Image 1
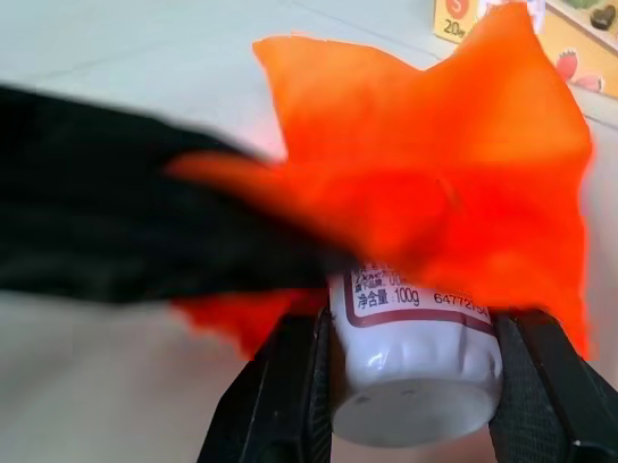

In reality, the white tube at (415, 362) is 27 mm wide.
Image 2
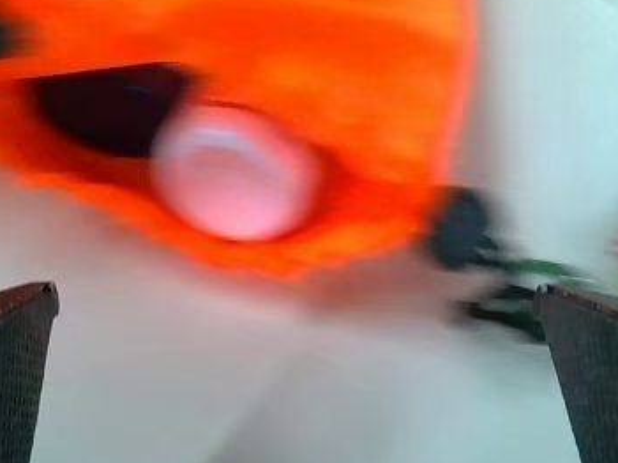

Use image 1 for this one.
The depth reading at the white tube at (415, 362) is 69 mm.
